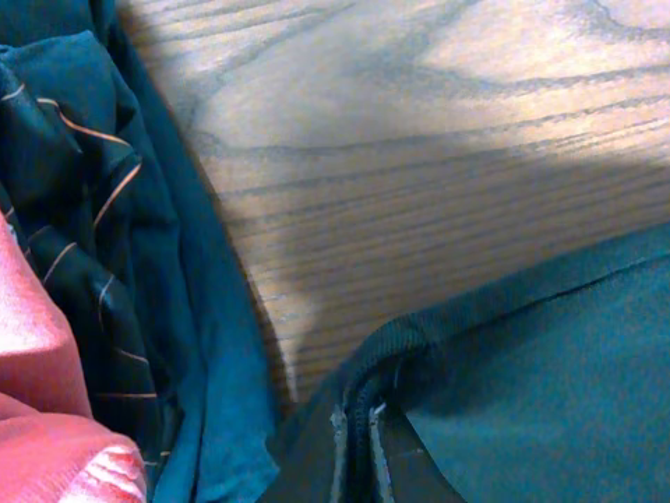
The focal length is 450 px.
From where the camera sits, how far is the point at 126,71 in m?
0.220

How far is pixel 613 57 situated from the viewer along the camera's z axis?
19.8 centimetres

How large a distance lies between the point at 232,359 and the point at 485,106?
0.512ft

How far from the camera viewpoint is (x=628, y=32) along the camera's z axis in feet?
0.649

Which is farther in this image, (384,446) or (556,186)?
(556,186)

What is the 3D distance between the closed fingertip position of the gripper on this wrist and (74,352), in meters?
0.078

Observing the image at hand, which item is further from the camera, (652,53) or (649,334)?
(652,53)

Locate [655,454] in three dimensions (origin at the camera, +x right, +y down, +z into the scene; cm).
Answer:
(12.6, 8.0, 16.9)

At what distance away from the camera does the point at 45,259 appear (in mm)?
136

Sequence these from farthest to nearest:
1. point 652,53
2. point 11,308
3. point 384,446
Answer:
point 652,53
point 11,308
point 384,446

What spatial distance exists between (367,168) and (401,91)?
0.131 feet

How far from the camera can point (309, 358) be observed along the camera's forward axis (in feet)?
0.660

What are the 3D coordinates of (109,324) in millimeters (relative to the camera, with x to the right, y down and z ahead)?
(-67, 22, 139)

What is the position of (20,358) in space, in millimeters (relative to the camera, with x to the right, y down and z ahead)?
(-73, 25, 109)

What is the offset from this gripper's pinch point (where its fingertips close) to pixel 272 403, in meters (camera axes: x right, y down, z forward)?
(-0.029, 0.026, 0.086)

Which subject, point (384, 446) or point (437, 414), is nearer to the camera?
point (384, 446)

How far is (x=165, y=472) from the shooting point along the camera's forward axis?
0.165 meters

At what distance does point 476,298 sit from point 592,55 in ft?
0.408

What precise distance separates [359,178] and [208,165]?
0.073 metres

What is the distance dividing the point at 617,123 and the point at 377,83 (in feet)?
0.359

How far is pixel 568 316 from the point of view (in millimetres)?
179

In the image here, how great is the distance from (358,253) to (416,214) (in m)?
0.032

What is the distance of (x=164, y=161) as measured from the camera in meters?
0.208

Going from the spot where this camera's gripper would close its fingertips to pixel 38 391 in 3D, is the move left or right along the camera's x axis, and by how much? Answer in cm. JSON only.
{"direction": "left", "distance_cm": 7.8}

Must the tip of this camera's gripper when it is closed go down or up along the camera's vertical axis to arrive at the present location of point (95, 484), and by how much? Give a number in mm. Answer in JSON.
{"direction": "down", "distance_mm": 18}

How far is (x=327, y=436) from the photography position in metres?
0.073

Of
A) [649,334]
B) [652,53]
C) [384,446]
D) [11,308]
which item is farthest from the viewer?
[652,53]
